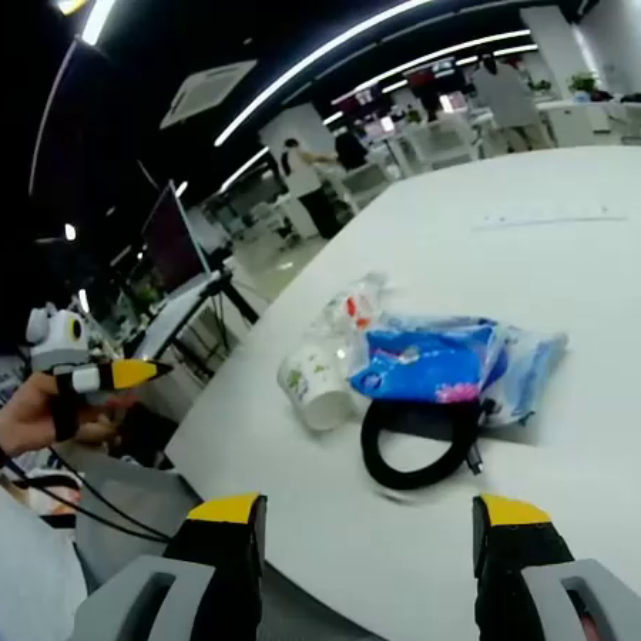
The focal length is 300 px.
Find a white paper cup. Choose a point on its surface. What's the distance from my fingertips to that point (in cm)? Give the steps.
Where the fingertips would meet: pixel (385, 478), depth ≈ 12.8 cm
White paper cup: pixel (311, 381), depth ≈ 30.8 cm
Ahead = object depth - fingertip depth = 30.8 - 12.8 = 18.0 cm
Right of the fingertips ≈ -6.2 cm
Down from the fingertips ≈ -2.9 cm
Distance = sqrt(ahead^2 + right^2 + down^2) = sqrt(18.0^2 + (-6.2)^2 + (-2.9)^2) = 19.3 cm
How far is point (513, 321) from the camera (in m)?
0.304
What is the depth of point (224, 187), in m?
4.247
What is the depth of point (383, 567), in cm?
19.3
